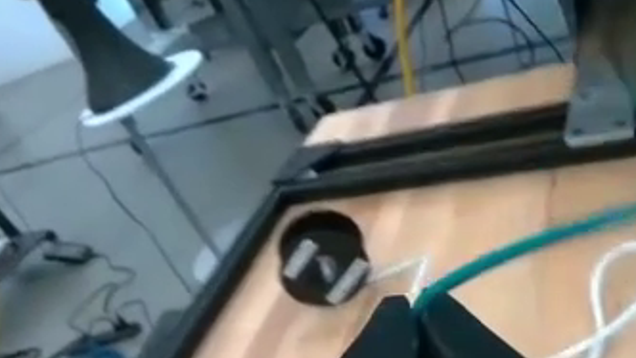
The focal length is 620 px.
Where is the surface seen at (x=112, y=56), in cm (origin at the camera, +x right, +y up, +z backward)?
(-55.1, 32.7, -173.1)

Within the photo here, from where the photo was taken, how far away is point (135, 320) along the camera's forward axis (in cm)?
206.5

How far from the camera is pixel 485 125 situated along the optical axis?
562mm

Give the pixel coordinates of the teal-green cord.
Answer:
(566,232)

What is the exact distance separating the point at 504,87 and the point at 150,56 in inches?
53.94

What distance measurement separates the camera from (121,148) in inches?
142.91

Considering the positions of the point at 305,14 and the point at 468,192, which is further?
the point at 305,14

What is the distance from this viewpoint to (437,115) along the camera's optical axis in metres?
0.650

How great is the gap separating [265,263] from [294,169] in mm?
121

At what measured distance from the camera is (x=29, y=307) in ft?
8.201

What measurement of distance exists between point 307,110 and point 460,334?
2.664 metres

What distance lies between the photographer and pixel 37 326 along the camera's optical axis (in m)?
2.339

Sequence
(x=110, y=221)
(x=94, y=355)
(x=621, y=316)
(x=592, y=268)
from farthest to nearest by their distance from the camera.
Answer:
(x=110, y=221) → (x=94, y=355) → (x=592, y=268) → (x=621, y=316)

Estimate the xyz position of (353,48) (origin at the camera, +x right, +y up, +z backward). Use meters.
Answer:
(0.172, 0.613, -2.975)

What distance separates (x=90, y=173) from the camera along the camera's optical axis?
11.411 feet

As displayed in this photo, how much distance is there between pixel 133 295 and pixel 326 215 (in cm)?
189.3

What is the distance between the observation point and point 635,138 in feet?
1.477

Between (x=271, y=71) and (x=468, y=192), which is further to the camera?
(x=271, y=71)
